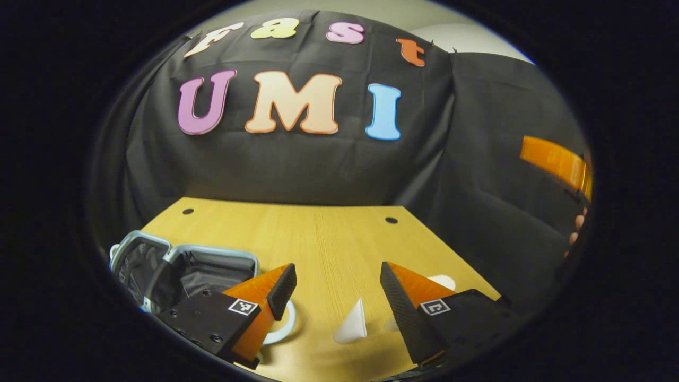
(1) In this image, which is closer: point x=368, y=192 or point x=244, y=157?
Solution: Point x=244, y=157.
(2) In this image, which is closer: point x=242, y=135 or point x=353, y=175?
Solution: Point x=242, y=135.
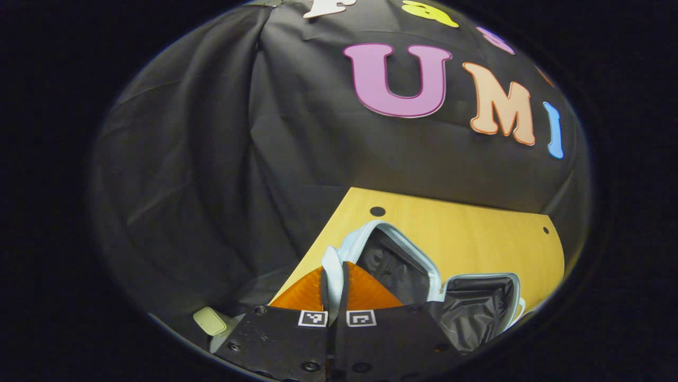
(3) In this image, which is closer: the wooden desk at pixel x=477, y=234 or point x=329, y=147?
Solution: The wooden desk at pixel x=477, y=234.
(4) In this image, which is closer: point x=350, y=187 or point x=300, y=300?
Solution: Point x=300, y=300.
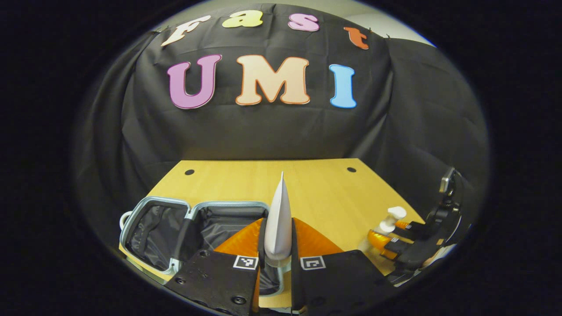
(5) In this image, which is closer: the pale squeeze tube at pixel x=278, y=219 or point x=334, y=225?
Solution: The pale squeeze tube at pixel x=278, y=219.
(6) In this image, which is closer: point x=290, y=132 or point x=253, y=100?
Solution: Point x=253, y=100.
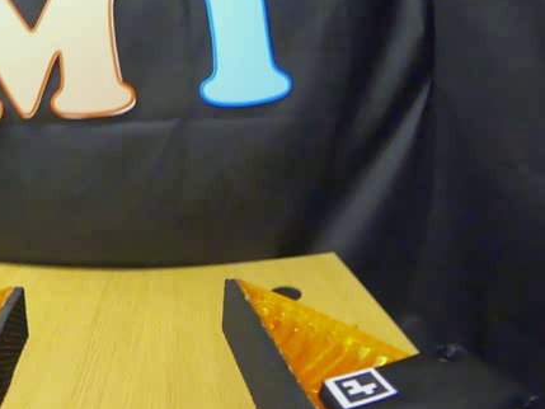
(7) In this image, which is closer: point x=431, y=276 or point x=433, y=15?
Solution: Point x=433, y=15.
(8) In this image, which is closer: point x=23, y=386 or point x=193, y=151?
Solution: Point x=23, y=386.
